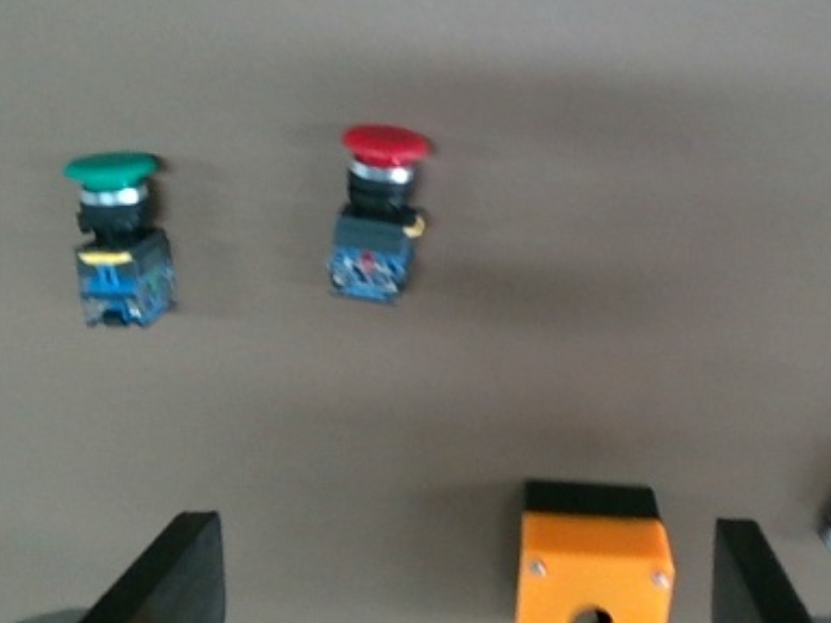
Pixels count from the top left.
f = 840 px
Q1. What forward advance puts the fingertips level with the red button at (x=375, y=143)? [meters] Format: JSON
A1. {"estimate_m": 0.222}

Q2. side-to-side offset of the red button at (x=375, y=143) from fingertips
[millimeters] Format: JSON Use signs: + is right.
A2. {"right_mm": -57}

